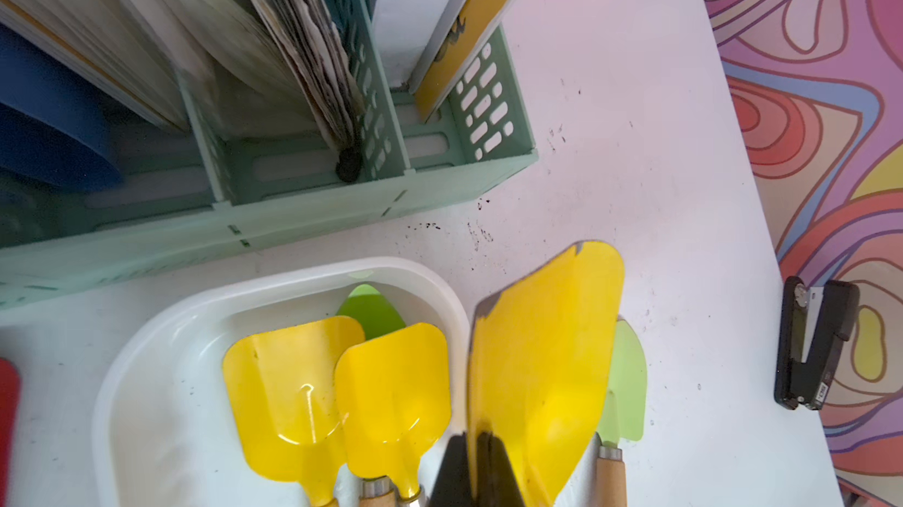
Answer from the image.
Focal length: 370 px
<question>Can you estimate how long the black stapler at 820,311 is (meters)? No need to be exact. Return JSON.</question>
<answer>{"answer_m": 0.14}</answer>
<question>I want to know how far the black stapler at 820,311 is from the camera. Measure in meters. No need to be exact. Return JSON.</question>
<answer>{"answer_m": 0.44}</answer>
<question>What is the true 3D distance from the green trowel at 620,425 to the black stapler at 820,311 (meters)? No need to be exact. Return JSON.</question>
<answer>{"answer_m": 0.32}</answer>
